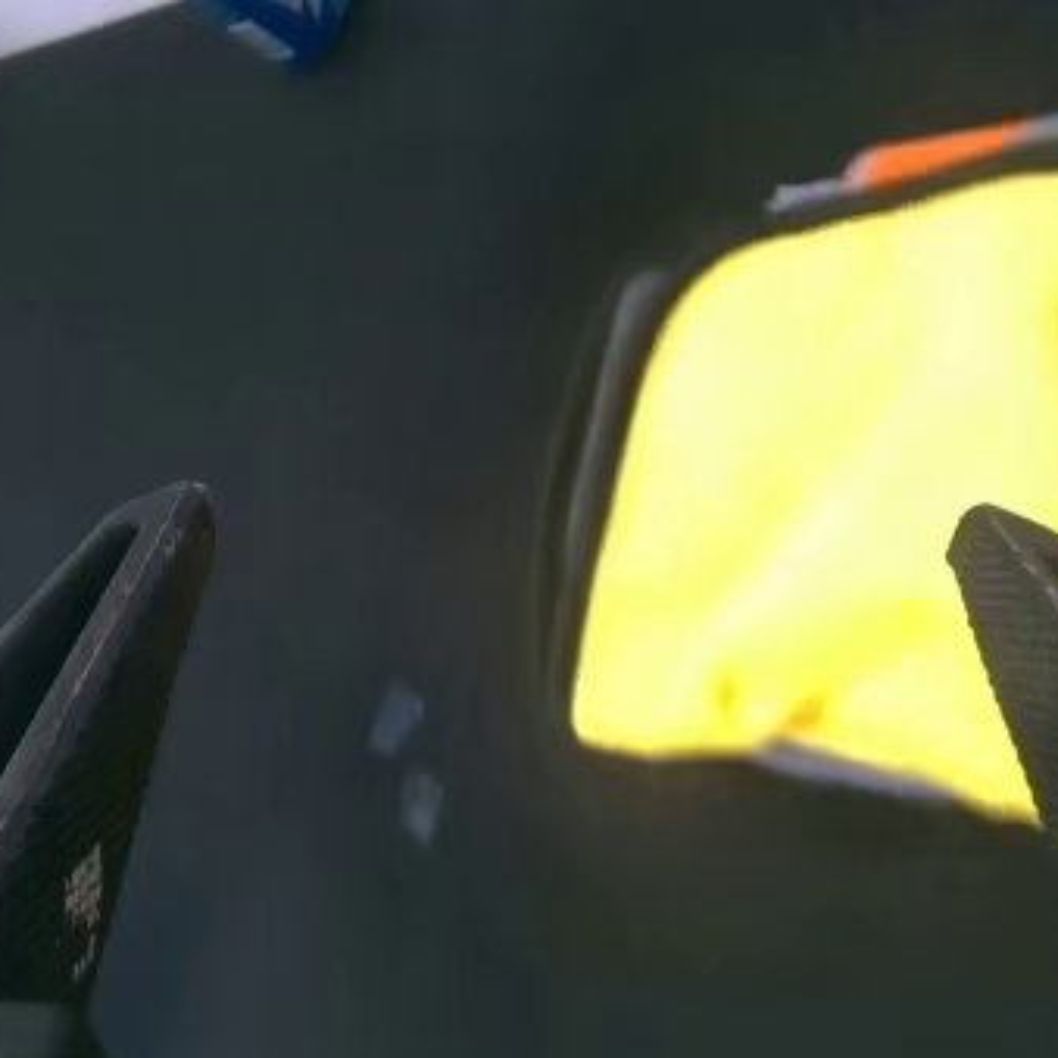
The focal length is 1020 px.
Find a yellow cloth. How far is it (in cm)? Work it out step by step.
Position in the image: (909, 363)
Edges: (824, 750), (935, 193)
Size in pixels = sqrt((935 - 824)^2 + (750 - 193)^2) = 568 px
Actual size: about 14.4 cm
Distance from the camera = focal length * actual size / size in pixels = 1020 * 14.4 / 568 = 25.9 cm
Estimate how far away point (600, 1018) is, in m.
0.36
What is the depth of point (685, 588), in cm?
27.6
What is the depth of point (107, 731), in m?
0.09
